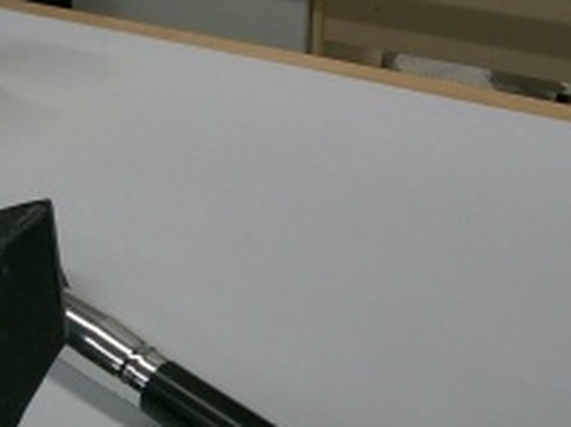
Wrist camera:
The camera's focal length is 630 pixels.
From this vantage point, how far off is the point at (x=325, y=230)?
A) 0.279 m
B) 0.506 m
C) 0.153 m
A) 0.279 m
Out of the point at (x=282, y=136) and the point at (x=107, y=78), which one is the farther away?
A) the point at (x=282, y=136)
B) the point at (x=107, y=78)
B) the point at (x=107, y=78)
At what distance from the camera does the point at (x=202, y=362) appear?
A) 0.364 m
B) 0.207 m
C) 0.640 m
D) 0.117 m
B) 0.207 m
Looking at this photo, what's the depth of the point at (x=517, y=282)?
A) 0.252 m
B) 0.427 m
A) 0.252 m
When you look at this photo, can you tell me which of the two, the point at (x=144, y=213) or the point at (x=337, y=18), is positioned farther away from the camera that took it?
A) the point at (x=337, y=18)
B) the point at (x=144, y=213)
A) the point at (x=337, y=18)
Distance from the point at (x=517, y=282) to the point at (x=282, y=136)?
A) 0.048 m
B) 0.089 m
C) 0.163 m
C) 0.163 m
